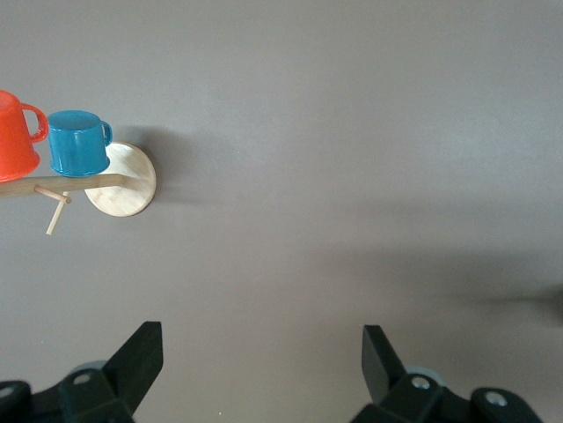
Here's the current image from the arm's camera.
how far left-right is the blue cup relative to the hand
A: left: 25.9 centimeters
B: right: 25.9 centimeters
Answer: A
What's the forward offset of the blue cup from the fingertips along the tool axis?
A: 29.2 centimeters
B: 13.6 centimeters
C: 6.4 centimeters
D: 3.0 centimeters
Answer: A
